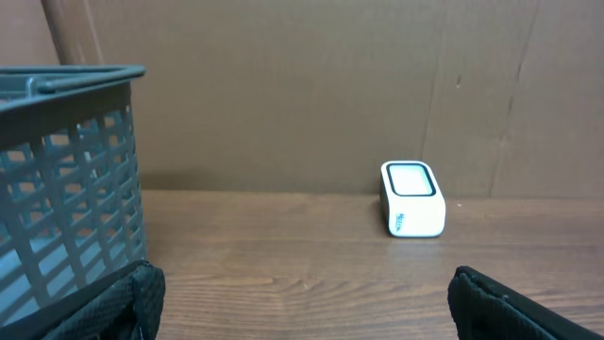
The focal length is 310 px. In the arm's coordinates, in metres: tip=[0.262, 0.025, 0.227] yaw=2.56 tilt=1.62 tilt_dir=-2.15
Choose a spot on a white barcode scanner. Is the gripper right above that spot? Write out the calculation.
White barcode scanner: at (411, 201)
Spot straight below the gripper: below the image
Error right in the image ≈ 0.171 m
Error up in the image ≈ 0.354 m
Image right, in the arm's axes = (cos(yaw), sin(yaw)) = (cos(2.56), sin(2.56)) = (-0.836, 0.549)
Image up, in the arm's axes = (-sin(yaw), cos(yaw)) = (-0.549, -0.836)
Move = error right × image right + error up × image up = 0.171 × (-0.836, 0.549) + 0.354 × (-0.549, -0.836) = (-0.337, -0.202) m
New position = tip + move = (0.262, 0.025) + (-0.337, -0.202) = (-0.075, -0.177) m
Length of the move = √((-0.337)² + (-0.202)²) = 0.393 m
Lined up (within 0.02 m)? 0.393 ≥ 0.02, so no
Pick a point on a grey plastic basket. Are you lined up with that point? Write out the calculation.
Grey plastic basket: at (72, 232)
Spot straight below the gripper: below the image
Error right in the image ≈ -0.206 m
Error up in the image ≈ 0.151 m
Image right, in the arm's axes = (cos(yaw), sin(yaw)) = (cos(2.56), sin(2.56)) = (-0.836, 0.549)
Image up, in the arm's axes = (-sin(yaw), cos(yaw)) = (-0.549, -0.836)
Move = error right × image right + error up × image up = -0.206 × (-0.836, 0.549) + 0.151 × (-0.549, -0.836) = (0.089, -0.239) m
New position = tip + move = (0.262, 0.025) + (0.089, -0.239) = (0.351, -0.214) m
Length of the move = √(0.089² + (-0.239)²) = 0.255 m
Lined up (within 0.02 m)? 0.255 ≥ 0.02, so no
